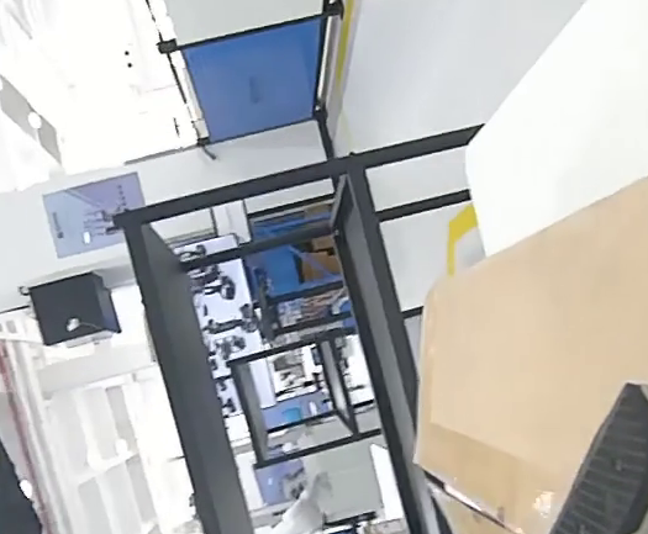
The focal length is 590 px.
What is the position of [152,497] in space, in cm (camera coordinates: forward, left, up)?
(536.6, 165.4, -220.2)

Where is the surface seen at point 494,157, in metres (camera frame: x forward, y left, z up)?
(0.668, -0.182, 0.115)

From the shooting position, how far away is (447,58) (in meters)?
2.285

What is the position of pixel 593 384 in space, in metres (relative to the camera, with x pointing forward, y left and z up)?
(0.184, -0.085, -0.038)

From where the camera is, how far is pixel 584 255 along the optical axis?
0.641 feet

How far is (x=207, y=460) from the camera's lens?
0.828 m

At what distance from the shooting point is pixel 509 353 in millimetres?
258

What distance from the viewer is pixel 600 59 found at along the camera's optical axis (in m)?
0.447

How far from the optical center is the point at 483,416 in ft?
0.924

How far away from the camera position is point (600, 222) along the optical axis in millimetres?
185

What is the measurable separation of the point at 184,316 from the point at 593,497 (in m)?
0.881

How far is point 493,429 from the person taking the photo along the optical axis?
0.267m

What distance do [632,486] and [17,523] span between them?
3.86 inches

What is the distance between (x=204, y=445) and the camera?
2.748ft
